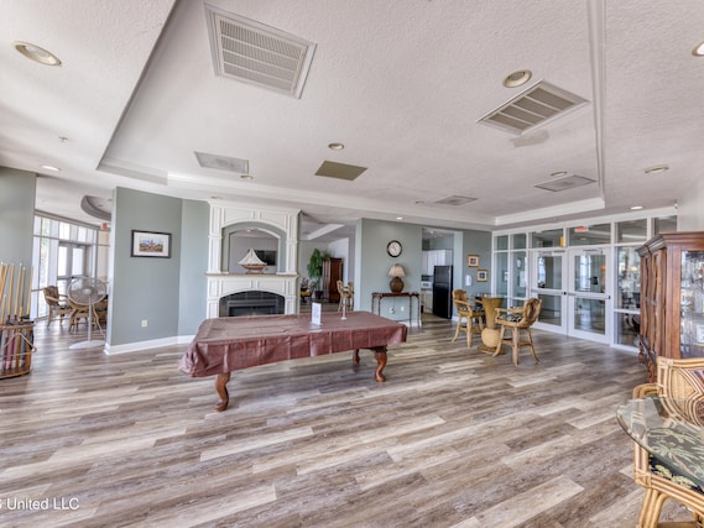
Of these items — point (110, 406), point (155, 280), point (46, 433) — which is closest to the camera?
point (46, 433)

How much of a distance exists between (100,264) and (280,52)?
414 inches

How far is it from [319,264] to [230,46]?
34.9 ft

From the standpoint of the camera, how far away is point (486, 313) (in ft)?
16.2

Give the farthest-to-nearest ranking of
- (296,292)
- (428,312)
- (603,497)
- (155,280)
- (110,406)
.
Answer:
(428,312), (296,292), (155,280), (110,406), (603,497)

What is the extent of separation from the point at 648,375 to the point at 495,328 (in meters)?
1.97

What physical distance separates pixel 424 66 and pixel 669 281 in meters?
3.21

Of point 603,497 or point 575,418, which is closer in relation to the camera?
point 603,497

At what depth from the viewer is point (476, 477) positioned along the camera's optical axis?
1929 millimetres

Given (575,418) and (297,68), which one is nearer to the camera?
(297,68)

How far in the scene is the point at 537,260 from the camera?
6.89 m

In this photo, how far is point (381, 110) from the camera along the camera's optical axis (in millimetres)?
2461

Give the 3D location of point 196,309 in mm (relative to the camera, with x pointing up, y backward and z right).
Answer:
(-804, -5393, -2721)

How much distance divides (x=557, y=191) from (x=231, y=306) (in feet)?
19.4

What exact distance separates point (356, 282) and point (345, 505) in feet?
16.9

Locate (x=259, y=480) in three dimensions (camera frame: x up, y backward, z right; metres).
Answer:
(-1.38, -1.94, -0.59)

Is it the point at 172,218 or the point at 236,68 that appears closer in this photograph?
the point at 236,68

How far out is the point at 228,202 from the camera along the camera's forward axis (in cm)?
533

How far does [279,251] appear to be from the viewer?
5944 mm

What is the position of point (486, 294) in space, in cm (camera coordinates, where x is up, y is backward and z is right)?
(-83, -788, 367)

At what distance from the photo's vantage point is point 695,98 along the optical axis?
1864 millimetres

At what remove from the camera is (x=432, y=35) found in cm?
163

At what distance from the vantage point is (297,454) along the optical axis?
2195 mm
